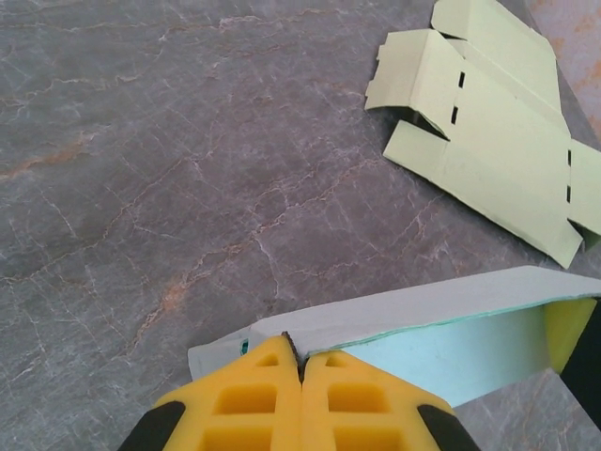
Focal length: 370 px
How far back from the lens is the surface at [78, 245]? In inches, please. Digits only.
7.6
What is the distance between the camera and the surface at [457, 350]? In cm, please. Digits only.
14.4
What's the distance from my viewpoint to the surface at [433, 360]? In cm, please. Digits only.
14.0
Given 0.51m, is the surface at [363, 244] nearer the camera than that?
yes
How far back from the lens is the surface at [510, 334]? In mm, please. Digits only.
151
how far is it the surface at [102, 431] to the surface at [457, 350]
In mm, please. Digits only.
165
